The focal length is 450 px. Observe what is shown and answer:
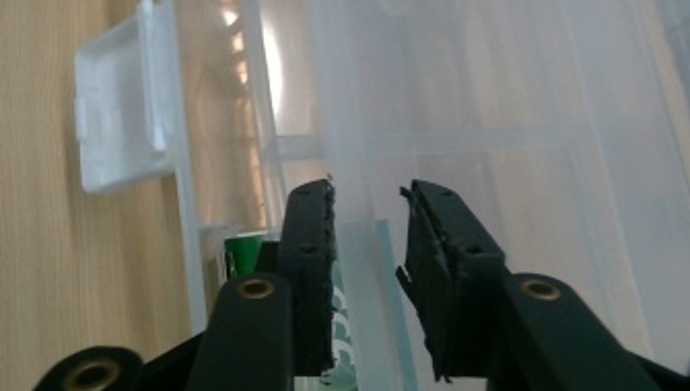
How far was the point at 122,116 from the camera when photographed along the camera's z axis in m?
0.189

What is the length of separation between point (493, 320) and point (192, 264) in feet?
0.382

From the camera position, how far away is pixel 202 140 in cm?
25.9

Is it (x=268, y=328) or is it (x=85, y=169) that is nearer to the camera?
(x=268, y=328)

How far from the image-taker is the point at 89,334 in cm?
22.3

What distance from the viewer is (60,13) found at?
24.8 centimetres

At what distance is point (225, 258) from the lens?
17.9cm

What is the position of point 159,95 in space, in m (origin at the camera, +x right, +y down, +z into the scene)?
(-0.070, -0.038, 0.165)

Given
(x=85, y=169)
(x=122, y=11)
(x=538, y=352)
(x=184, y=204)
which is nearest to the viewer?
(x=538, y=352)

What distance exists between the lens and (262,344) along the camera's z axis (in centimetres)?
6.0

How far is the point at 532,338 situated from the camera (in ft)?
0.203

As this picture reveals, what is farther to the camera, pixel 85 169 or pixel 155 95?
pixel 85 169

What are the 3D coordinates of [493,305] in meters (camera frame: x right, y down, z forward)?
(0.025, 0.019, 0.078)

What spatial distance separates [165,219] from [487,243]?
0.687 feet

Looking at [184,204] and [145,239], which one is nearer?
[184,204]

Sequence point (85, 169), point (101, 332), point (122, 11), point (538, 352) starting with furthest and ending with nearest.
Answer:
point (122, 11) → point (101, 332) → point (85, 169) → point (538, 352)

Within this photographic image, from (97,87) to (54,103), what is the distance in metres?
0.065

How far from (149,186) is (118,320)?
73 millimetres

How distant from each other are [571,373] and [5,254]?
0.253m

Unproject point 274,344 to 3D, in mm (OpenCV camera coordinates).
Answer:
(-9, 20, 60)

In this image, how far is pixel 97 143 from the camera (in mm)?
190

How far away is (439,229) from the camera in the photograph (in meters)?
0.089

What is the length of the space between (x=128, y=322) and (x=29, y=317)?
0.045 metres
